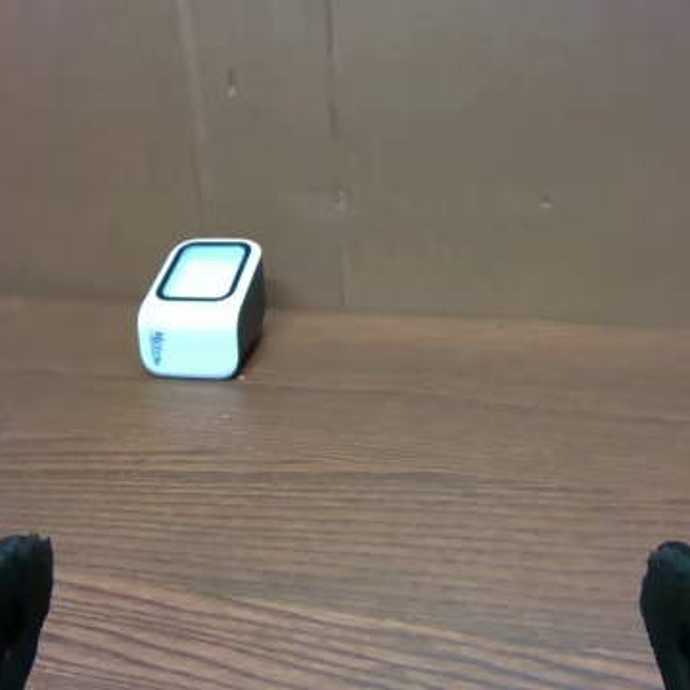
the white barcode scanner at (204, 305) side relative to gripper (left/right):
Left
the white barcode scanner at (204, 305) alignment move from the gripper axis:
123mm to the left and 115mm down
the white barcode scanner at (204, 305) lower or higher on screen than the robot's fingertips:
Higher
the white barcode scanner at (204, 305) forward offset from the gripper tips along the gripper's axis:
409mm
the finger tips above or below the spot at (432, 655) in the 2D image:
Above
